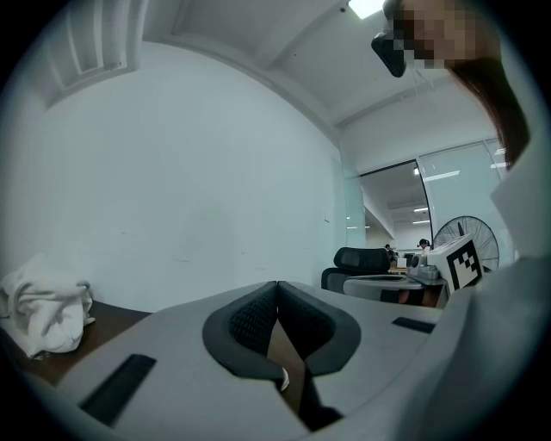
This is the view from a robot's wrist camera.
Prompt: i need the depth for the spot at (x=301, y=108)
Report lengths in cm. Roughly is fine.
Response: Roughly 175 cm.

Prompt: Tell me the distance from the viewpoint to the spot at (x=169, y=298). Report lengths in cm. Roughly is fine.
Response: 43 cm from the camera.

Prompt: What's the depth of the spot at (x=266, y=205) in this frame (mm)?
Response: That's 833 mm.

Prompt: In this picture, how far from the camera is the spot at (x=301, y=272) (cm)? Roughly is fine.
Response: Close to 96 cm.

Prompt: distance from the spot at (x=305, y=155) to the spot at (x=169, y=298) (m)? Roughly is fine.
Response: Roughly 1.47 m.

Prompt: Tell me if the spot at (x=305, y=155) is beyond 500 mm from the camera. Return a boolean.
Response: true

